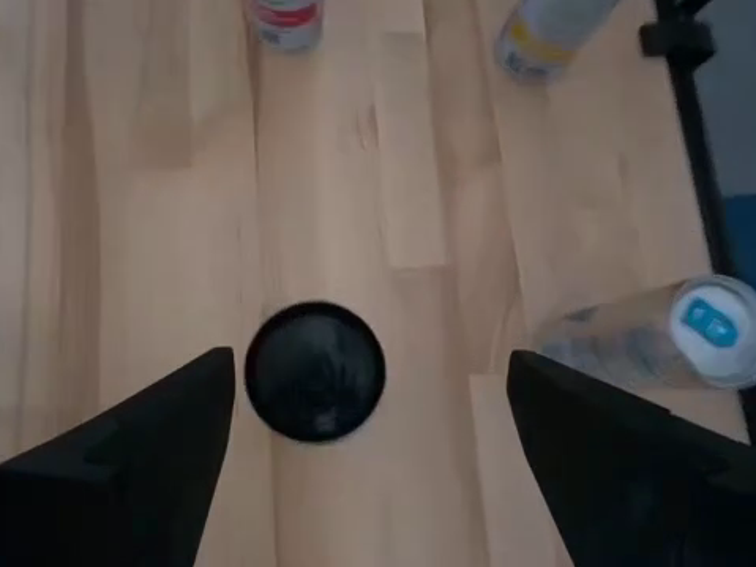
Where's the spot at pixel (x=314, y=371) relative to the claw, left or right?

left

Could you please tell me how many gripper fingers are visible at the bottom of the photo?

Two fingers

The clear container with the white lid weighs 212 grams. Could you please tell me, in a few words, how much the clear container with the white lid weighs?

212 grams

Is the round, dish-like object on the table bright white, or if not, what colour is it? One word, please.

Black

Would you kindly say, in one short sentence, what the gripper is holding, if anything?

The gripper is not holding anything.

